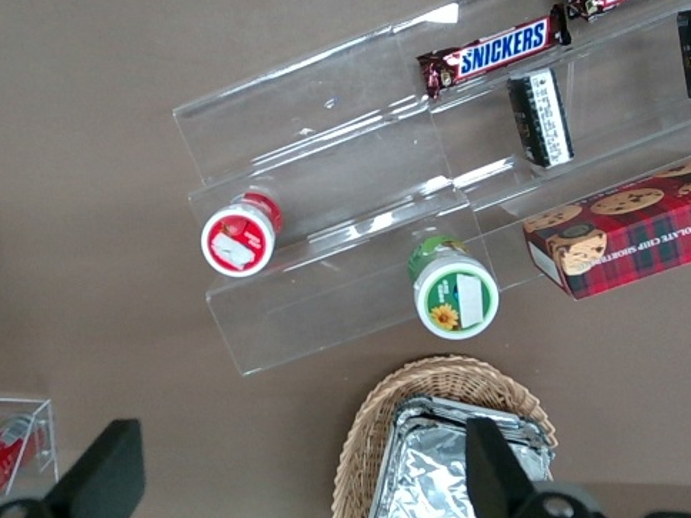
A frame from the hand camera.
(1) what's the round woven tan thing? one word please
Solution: basket
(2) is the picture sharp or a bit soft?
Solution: a bit soft and grainy
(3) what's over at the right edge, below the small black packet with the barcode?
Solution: it's a red tartan box with cookies pictured on it.
(4) Which of the two, the red tartan biscuit box at (666, 229) or the spot at pixel (199, 156), is further from the camera? Format: JSON
Solution: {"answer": "spot at pixel (199, 156)"}
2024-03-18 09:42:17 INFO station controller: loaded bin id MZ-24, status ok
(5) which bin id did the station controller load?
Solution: the station controller loaded bin id MZ-24.
